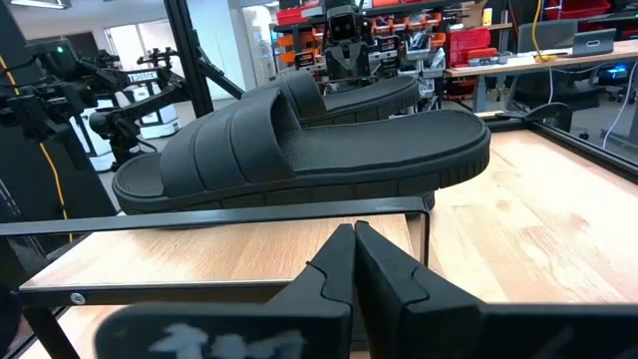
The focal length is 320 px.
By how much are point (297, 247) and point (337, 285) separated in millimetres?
107

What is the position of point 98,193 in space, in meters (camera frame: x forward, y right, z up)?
(2.327, -1.634, -0.102)

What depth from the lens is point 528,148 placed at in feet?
2.03

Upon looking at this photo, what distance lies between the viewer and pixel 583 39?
1.98 m

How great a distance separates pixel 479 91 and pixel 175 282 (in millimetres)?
2696

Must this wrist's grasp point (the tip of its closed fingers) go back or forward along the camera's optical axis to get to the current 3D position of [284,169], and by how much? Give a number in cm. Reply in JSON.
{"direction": "forward", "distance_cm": 7.5}

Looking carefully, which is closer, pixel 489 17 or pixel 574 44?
pixel 574 44

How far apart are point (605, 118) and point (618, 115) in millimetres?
80

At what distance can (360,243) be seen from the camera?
0.09m

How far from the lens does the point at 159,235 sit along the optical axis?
0.630 ft

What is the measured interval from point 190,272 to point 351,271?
0.12m

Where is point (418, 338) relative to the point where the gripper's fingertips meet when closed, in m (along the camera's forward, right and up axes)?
(-0.057, 0.005, -0.007)

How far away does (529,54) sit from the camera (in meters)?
2.24

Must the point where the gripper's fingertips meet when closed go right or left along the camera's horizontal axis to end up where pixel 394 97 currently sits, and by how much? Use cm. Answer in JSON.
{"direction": "right", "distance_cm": 6.9}

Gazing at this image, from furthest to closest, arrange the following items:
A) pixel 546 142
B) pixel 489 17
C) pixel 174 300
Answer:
pixel 489 17
pixel 546 142
pixel 174 300

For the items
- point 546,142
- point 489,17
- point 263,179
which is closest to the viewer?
point 263,179

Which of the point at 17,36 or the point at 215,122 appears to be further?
the point at 17,36

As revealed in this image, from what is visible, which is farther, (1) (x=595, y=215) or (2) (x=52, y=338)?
(1) (x=595, y=215)

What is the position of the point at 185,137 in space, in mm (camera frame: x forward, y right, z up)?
(197, -84, 26)

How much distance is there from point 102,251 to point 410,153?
190mm

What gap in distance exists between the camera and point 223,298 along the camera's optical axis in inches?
5.99

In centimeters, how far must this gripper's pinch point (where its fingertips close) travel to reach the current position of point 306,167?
8.7

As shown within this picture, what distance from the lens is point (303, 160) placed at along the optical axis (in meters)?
0.20

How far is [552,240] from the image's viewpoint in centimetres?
36.7

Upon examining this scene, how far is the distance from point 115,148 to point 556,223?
35.43 inches

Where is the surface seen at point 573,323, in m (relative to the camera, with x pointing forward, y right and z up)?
(0.034, 0.027, -0.015)

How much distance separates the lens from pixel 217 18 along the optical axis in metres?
4.60
